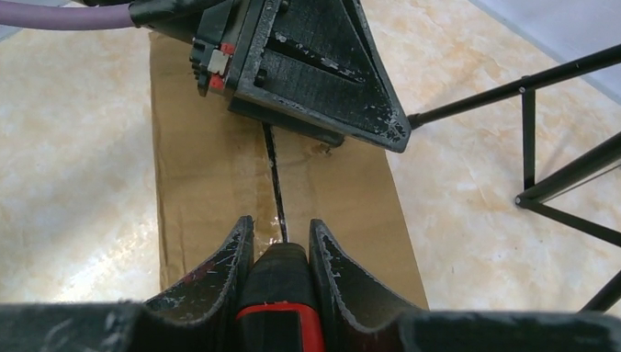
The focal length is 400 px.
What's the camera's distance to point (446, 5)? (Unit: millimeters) Looks like 579 mm.
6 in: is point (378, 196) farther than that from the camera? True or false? True
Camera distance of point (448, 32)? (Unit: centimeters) 55.8 cm, roughly.
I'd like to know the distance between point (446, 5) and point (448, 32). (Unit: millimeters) approx 51 mm
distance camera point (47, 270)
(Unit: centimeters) I'd estimate 38.2 cm.
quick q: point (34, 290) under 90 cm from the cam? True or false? True
